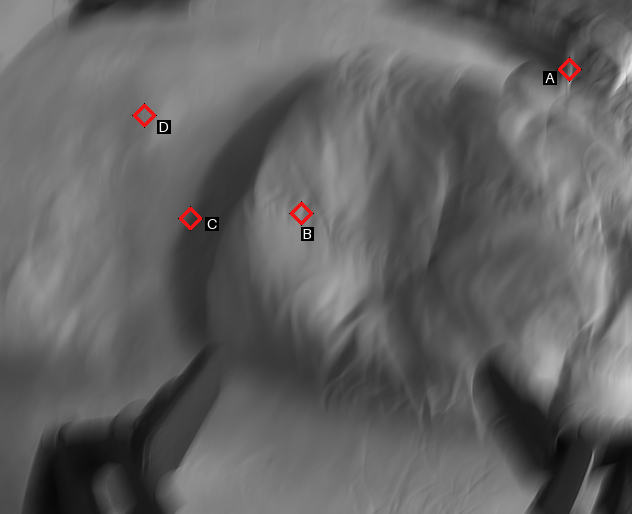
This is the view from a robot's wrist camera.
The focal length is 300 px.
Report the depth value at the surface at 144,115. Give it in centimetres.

About 20.9 cm

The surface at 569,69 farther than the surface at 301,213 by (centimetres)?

About 13.2 cm

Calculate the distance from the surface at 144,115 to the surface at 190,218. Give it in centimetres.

About 12.0 cm

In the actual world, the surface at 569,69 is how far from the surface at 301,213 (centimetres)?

About 50.5 cm

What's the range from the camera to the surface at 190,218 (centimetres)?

About 18.0 cm

